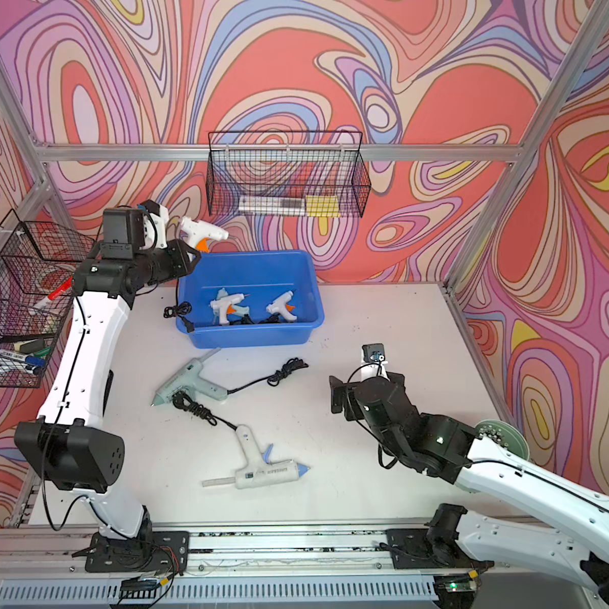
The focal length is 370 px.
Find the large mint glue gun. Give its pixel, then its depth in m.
(191, 377), 0.980 m
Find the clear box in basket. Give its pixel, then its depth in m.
(276, 205), 0.837 m
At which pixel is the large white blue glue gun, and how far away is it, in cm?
(257, 470), 81.5 cm
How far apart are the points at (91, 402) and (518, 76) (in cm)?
105.8
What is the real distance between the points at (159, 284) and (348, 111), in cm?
61.2
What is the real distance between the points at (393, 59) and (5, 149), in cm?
87.2
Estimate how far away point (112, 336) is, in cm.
50.8
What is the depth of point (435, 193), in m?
1.03
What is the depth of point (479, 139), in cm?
91.4
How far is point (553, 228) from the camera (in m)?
0.84
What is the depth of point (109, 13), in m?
0.73
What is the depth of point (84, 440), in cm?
42.9
